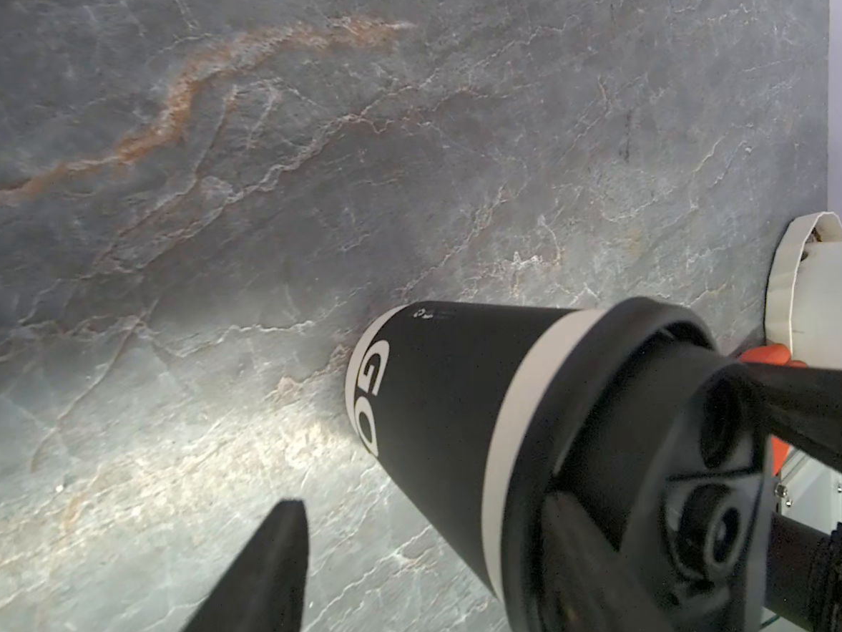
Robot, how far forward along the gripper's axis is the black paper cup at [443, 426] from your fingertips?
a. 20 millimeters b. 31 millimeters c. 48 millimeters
b
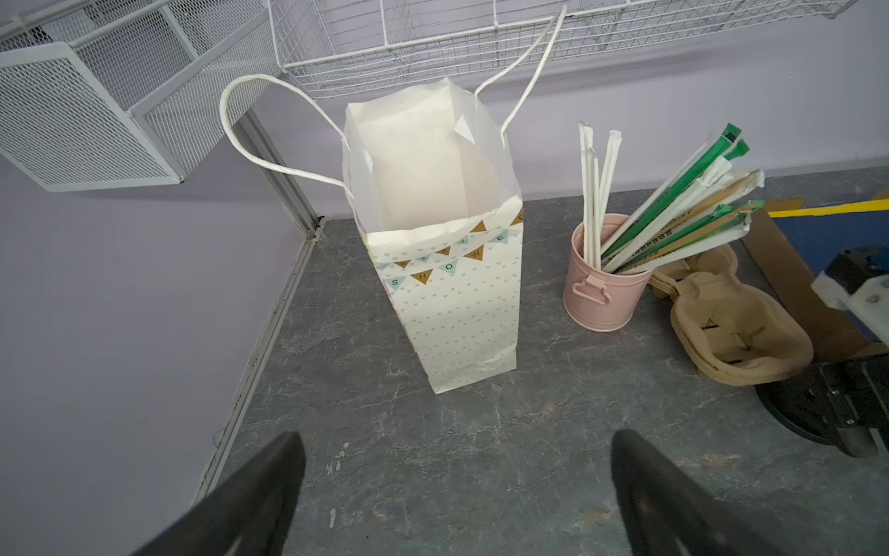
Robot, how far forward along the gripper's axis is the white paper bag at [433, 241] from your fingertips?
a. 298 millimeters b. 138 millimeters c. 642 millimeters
b
